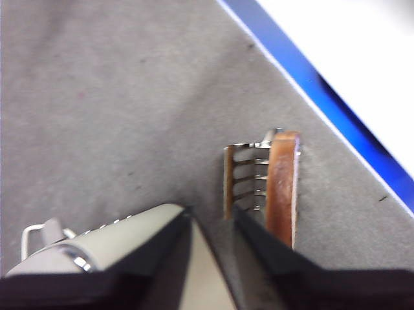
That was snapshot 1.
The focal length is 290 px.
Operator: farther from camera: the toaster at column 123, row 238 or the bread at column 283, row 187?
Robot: toaster
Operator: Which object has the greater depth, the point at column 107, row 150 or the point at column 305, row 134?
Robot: point at column 107, row 150
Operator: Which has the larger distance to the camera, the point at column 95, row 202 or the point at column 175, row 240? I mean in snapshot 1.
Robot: point at column 95, row 202
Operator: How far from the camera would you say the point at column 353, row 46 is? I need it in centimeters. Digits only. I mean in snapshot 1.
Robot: 29.9
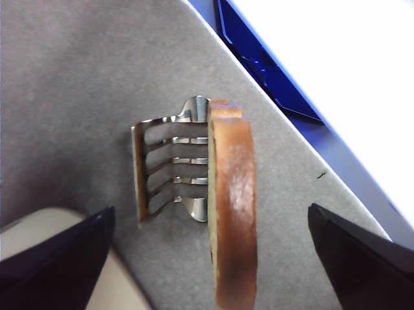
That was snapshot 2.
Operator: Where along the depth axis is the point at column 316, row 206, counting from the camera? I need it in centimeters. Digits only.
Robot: 13.4
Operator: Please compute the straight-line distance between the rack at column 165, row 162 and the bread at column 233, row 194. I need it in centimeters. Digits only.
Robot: 16.2
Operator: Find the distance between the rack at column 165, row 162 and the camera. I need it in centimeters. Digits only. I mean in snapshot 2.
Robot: 27.1
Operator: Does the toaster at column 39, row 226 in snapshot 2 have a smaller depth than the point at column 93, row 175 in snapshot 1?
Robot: yes
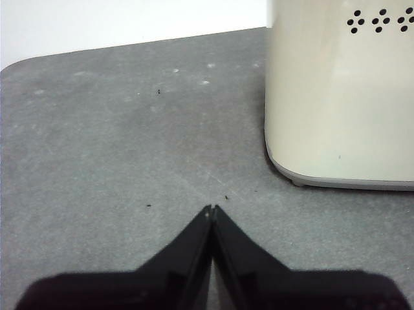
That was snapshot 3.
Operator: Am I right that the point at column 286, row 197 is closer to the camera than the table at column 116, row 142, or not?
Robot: yes
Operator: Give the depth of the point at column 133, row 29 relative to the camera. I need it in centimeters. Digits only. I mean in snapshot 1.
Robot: 41.7
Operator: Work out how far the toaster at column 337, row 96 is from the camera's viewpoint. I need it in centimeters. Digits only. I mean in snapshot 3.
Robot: 19.6
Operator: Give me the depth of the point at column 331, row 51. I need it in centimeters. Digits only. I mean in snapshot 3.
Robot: 18.0
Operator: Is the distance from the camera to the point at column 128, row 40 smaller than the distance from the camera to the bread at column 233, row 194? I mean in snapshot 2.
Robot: no
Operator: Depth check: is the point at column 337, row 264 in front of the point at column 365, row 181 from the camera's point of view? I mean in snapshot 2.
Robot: yes
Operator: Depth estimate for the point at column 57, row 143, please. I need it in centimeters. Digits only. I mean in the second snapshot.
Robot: 27.9
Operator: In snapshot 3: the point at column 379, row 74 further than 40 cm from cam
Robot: no
